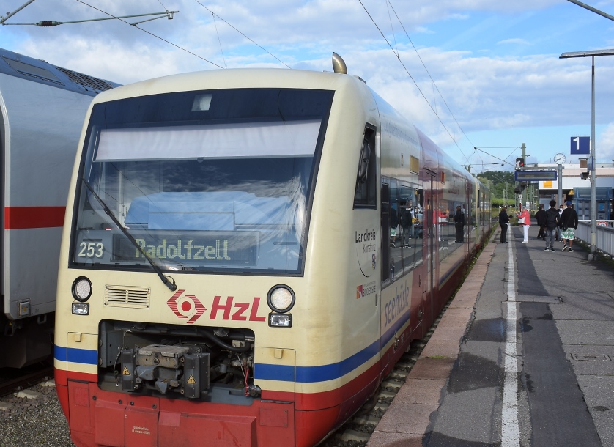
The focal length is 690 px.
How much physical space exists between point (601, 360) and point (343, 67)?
4.73 m

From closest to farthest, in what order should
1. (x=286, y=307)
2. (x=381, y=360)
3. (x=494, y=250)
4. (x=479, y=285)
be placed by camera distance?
(x=286, y=307)
(x=381, y=360)
(x=479, y=285)
(x=494, y=250)

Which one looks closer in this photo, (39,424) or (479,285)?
(39,424)

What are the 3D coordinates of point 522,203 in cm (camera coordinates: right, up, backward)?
(1661, 152, -5486)

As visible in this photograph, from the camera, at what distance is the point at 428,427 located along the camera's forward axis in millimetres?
5767

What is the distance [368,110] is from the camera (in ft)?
18.2

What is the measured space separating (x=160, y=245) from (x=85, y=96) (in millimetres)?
4587

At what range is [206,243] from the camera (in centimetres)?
494

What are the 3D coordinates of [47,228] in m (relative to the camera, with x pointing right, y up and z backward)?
(-2.93, -0.06, -7.63)

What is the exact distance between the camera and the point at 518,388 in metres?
6.96

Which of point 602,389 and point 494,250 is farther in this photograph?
point 494,250

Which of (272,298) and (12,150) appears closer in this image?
(272,298)

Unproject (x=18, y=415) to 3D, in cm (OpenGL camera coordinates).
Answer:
(-282, -187, -653)

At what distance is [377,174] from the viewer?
5.76 metres

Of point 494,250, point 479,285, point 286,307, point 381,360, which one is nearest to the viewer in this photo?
point 286,307

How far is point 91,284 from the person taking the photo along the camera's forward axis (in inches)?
200

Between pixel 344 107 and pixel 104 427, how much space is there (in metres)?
2.90

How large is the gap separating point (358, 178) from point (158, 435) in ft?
7.75

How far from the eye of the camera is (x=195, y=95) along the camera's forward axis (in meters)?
5.27

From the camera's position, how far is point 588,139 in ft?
93.1

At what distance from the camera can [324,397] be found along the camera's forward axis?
4667 millimetres

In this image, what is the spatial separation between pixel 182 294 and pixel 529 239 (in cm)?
3059

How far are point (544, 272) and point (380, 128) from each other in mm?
13078
